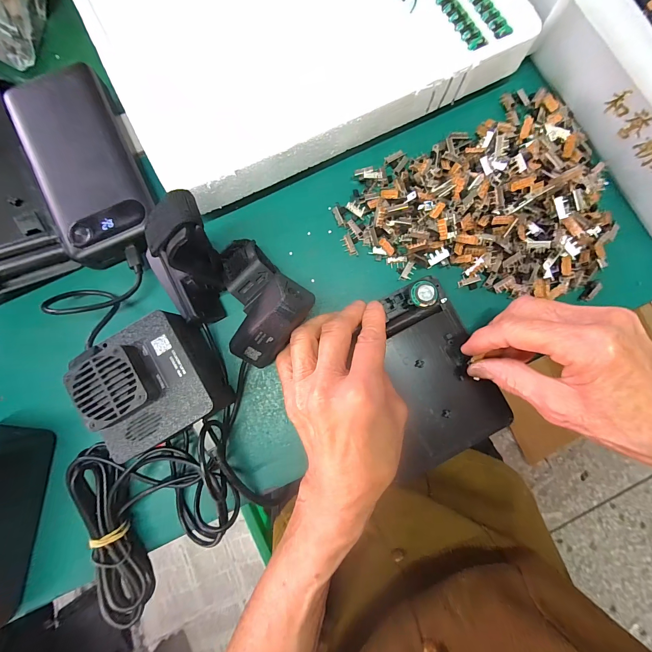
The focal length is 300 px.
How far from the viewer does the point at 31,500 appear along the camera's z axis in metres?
0.214

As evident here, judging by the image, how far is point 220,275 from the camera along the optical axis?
0.226m

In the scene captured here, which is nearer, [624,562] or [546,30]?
[546,30]

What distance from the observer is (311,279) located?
0.822ft

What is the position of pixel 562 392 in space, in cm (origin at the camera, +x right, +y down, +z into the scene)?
(13.6, 3.8, 17.5)

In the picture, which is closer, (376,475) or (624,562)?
(376,475)

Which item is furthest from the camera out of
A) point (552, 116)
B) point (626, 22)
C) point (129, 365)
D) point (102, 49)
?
point (552, 116)

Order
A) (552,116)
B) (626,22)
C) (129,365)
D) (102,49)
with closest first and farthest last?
(129,365)
(626,22)
(102,49)
(552,116)

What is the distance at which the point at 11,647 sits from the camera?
2.045ft

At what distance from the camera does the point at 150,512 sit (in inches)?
9.03

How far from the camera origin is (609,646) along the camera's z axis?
199 mm

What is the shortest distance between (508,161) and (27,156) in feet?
1.222

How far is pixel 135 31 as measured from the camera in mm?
252

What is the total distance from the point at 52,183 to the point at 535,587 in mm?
474

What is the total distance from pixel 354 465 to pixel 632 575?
1385mm

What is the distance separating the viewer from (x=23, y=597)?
217 mm

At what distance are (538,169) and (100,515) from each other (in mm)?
401

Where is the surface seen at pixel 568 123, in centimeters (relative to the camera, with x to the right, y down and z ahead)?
(20.6, -17.3, 25.9)

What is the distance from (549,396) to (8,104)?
1.441 ft

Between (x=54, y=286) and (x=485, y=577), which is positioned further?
(x=54, y=286)

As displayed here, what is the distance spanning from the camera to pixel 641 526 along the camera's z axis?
37.92 inches

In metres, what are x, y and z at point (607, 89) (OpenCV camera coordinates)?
(0.218, -0.183, 0.235)

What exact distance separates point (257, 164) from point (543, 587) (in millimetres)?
378
